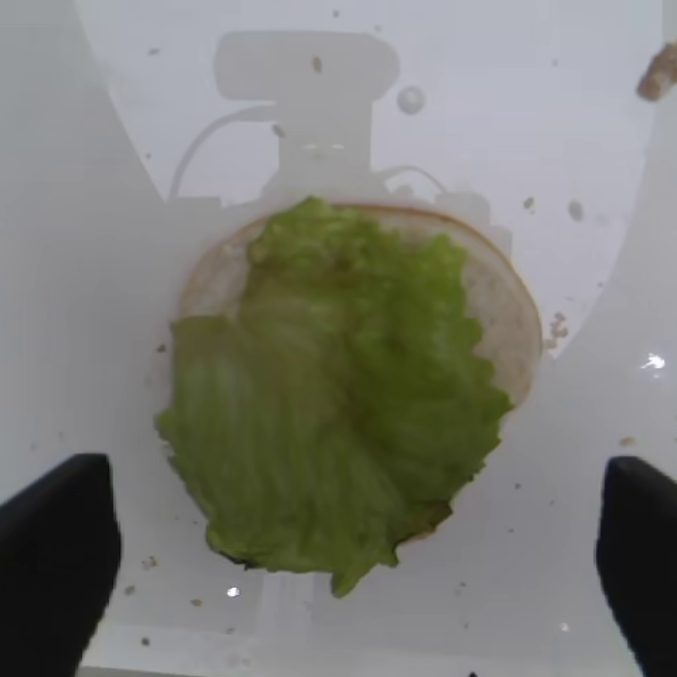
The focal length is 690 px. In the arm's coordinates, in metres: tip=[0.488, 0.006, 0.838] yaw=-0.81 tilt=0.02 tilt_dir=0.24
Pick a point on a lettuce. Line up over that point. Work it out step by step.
Lettuce: at (329, 424)
Where the gripper would land: (355, 405)
Offset right in the picture ≈ -0.006 m
Offset up in the picture ≈ -0.005 m
Picture right, in the arm's axes = (cos(yaw), sin(yaw)) = (cos(-0.81), sin(-0.81)) = (0.689, -0.724)
Picture up, in the arm's axes = (-sin(yaw), cos(yaw)) = (0.724, 0.689)
Move = offset right × picture right + offset up × picture up = -0.006 × (0.689, -0.724) + (-0.005) × (0.724, 0.689) = (-0.008, 0.001) m
New position = tip + move = (0.488, 0.006) + (-0.008, 0.001) = (0.480, 0.007) m
Length of the move = √((-0.008)² + 0.001²) = 0.008 m
Lined up to begin with (within 0.02 m)? 0.008 < 0.02, so yes
